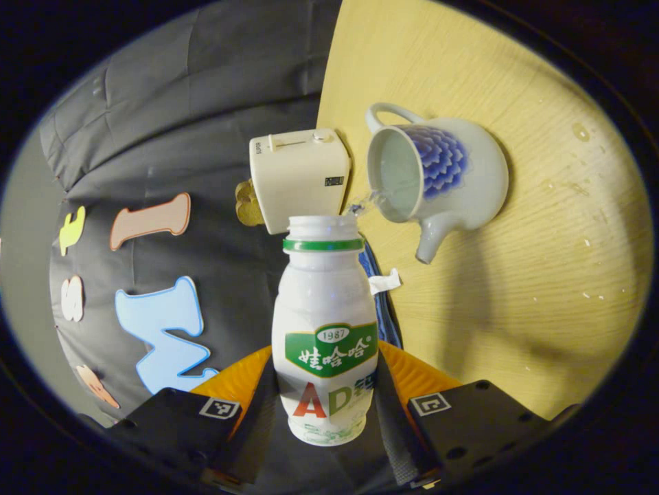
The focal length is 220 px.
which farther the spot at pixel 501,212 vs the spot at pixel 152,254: spot at pixel 152,254
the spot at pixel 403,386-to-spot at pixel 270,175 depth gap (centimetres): 23.5
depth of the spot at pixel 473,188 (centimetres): 9.4
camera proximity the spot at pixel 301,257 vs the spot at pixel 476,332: spot at pixel 301,257
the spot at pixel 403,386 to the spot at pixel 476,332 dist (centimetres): 11.5
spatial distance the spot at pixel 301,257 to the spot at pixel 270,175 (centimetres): 26.6
